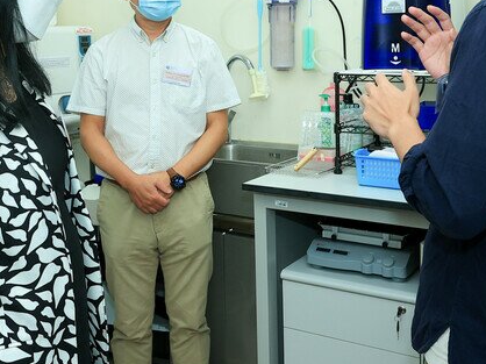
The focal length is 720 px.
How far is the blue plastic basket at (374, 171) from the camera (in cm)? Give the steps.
Opposite edges: (355, 168), (400, 168)
Physical span ≈ 13.0 cm
Span in the image = 400 − 355 = 45 px
Depth = focal length × physical span / span in the image = 720 × 13.0 / 45 = 208.0 cm
